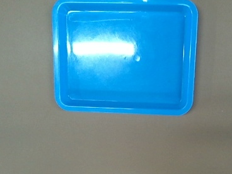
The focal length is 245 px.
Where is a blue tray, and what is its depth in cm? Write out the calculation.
Pixel: (62, 55)
Opposite edges: (53, 54), (195, 57)
Size in pixels = √((195 - 53)² + (57 - 54)²) = 142 px
Real size ≈ 33.3 cm
Depth = focal length × real size / size in pixels = 245 × 33.3 / 142 = 57.5 cm
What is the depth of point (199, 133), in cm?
61.5
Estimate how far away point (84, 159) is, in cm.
64.3
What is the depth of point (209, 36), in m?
0.574
